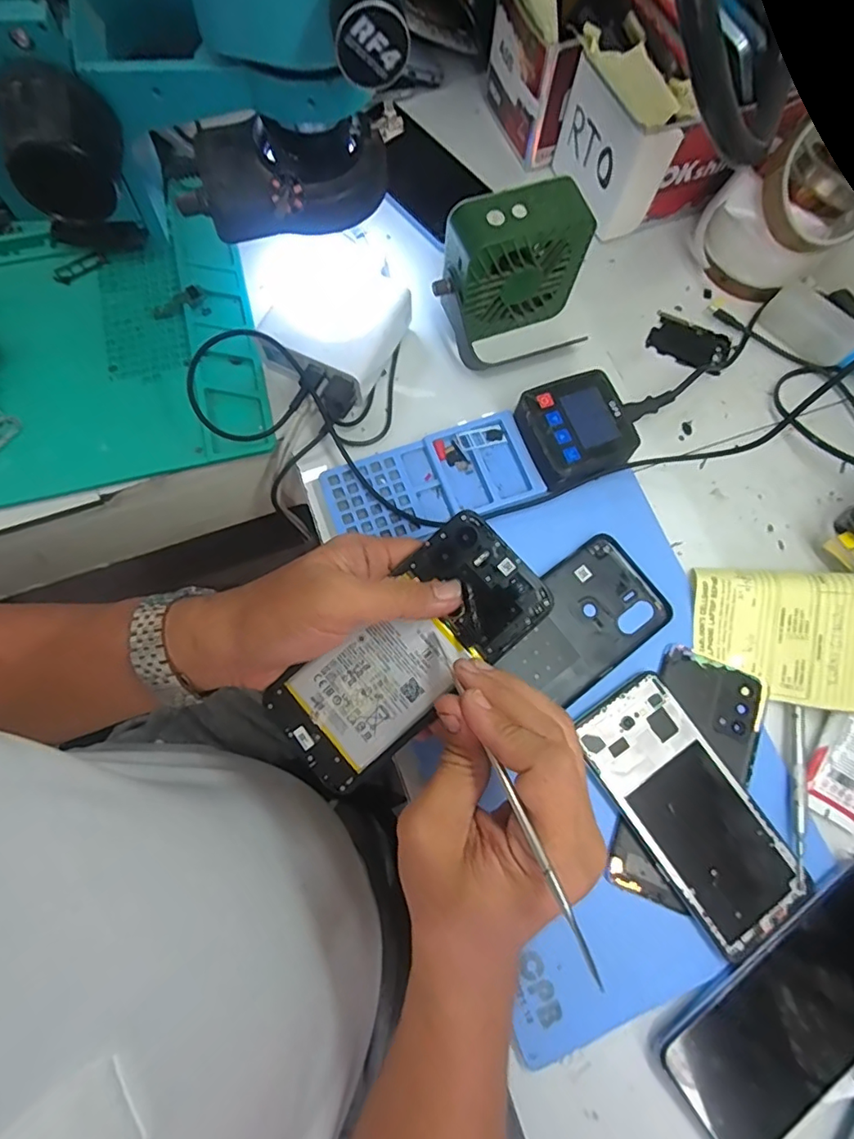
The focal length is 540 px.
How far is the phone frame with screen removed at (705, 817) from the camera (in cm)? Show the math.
Edges: (604, 701), (775, 928)
Real size across the view ≈ 17.6 cm
Apparent size = √((775 − 604)² + (928 − 701)²) = 284 px
Depth = focal length × real size / apparent size = 540 × 17.6 / 284 = 33.5 cm
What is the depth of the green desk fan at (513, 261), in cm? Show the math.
Edges: (511, 188), (510, 365)
Real size across the view ≈ 12.9 cm
Apparent size = √((511 − 510)² + (365 − 188)²) = 177 px
Depth = focal length × real size / apparent size = 540 × 12.9 / 177 = 39.4 cm
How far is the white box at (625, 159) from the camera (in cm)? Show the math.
Edges: (582, 53), (607, 242)
Real size across the view ≈ 15.6 cm
Apparent size = √((607 − 582)² + (242 − 53)²) = 191 px
Depth = focal length × real size / apparent size = 540 × 15.6 / 191 = 44.1 cm
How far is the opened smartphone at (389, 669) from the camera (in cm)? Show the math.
Edges: (299, 750), (516, 553)
Real size across the view ≈ 16.0 cm
Apparent size = √((516 − 299)² + (750 − 553)²) = 293 px
Depth = focal length × real size / apparent size = 540 × 16.0 / 293 = 29.5 cm
